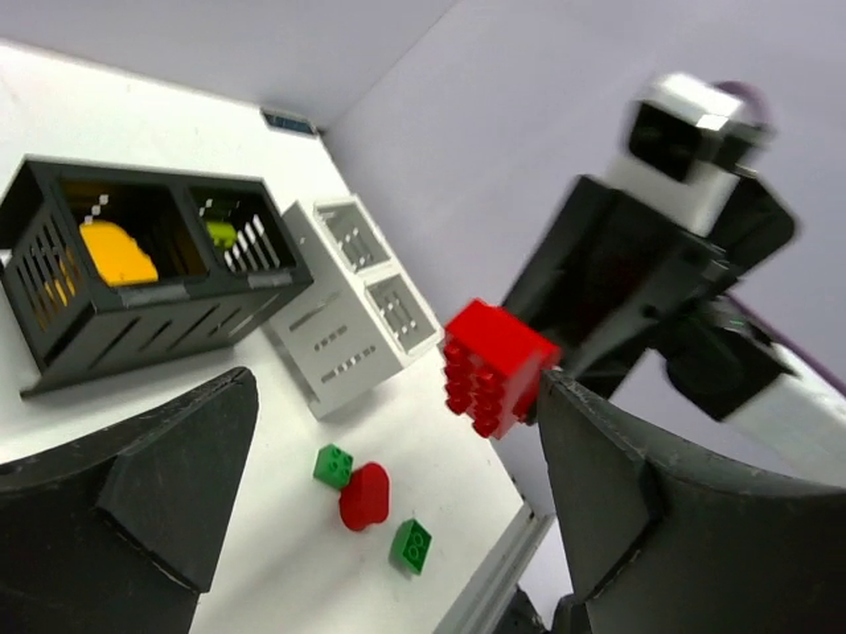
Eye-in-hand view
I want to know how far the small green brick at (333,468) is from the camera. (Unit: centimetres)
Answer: 51.2 centimetres
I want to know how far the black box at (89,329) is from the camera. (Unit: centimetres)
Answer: 30.4 centimetres
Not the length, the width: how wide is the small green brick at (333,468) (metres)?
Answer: 0.037 metres
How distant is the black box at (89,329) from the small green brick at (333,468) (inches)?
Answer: 10.8 inches
